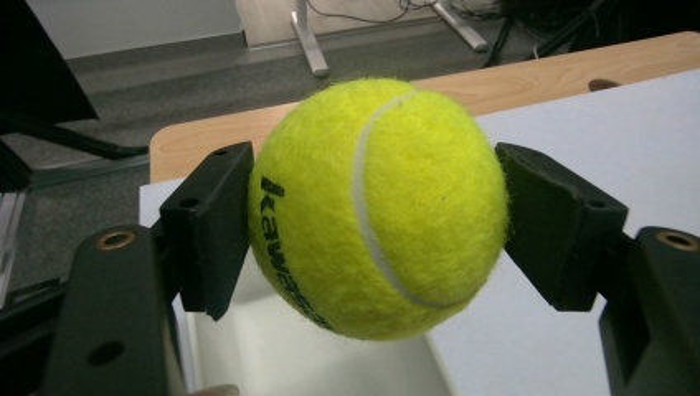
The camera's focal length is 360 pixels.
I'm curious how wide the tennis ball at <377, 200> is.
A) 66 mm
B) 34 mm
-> A
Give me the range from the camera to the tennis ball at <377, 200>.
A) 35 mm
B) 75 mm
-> B
